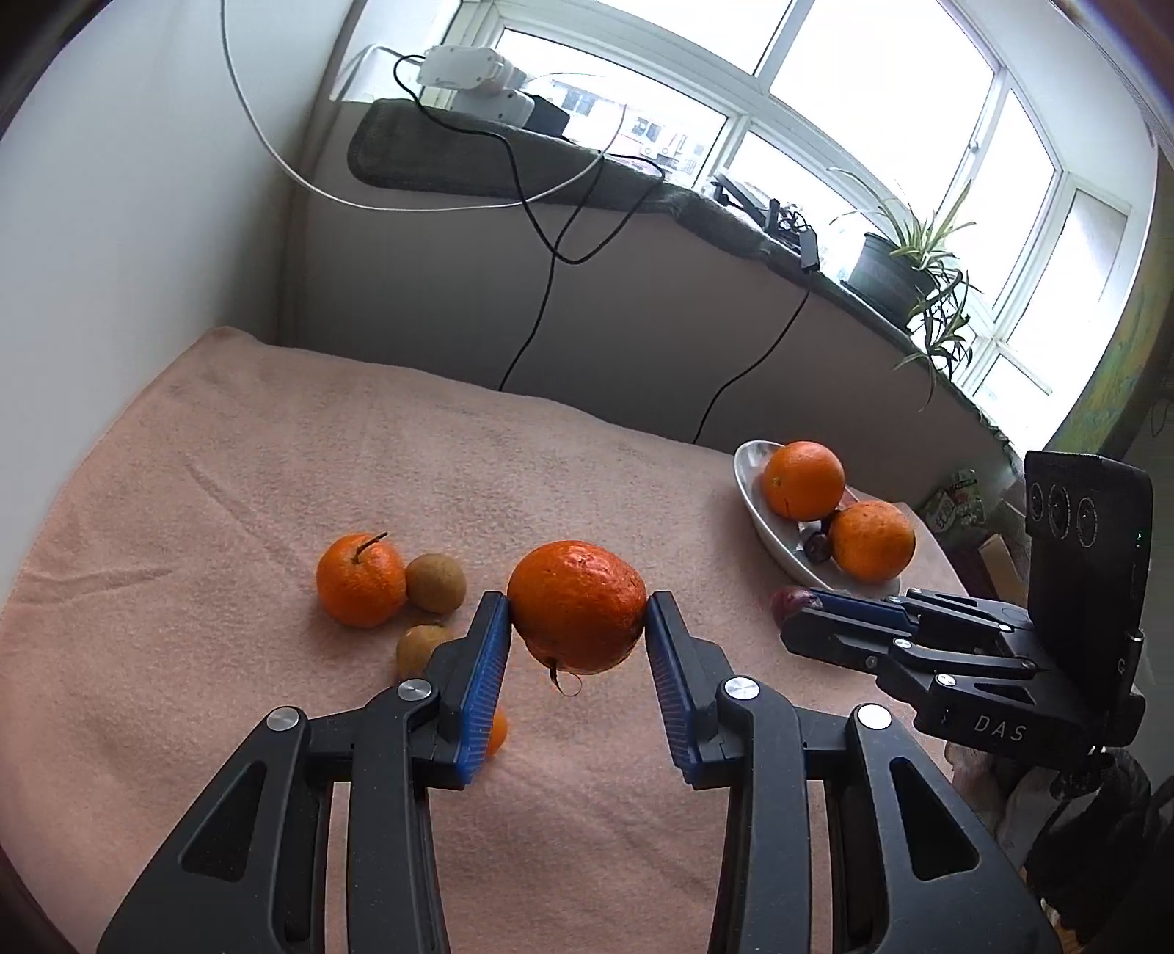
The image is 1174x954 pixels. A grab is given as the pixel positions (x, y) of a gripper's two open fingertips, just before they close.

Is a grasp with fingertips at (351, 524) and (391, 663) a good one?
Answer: Yes

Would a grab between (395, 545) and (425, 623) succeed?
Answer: Yes

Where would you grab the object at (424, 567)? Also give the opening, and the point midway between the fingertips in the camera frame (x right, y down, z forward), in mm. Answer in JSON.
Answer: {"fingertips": [[366, 650], [387, 539]], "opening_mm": 55, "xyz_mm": [-81, 41, 166]}

